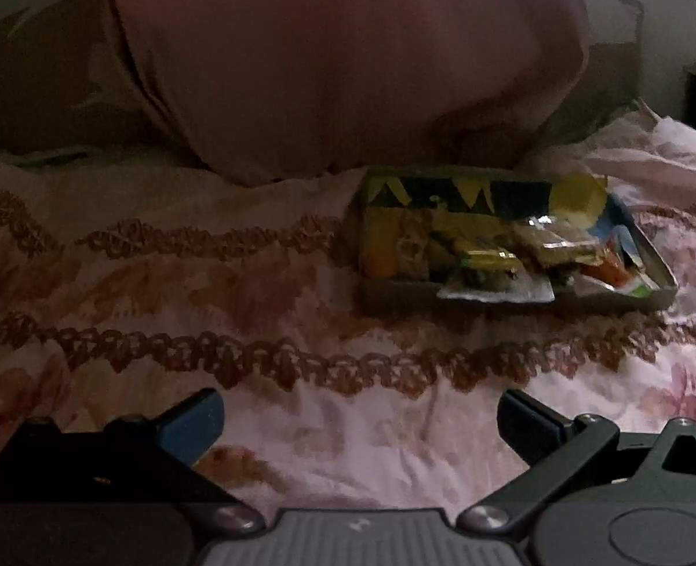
Operator: Along the viewing direction, how far away is point x=241, y=351?
Robot: 336 mm from the camera.
Operator: Is the distance from the camera to point x=243, y=195 smaller than the distance from the camera to point x=418, y=550? Yes or no?
Robot: No
Operator: Which object, point x=401, y=481 or point x=667, y=269, has more distance to the camera?
Robot: I think point x=667, y=269.
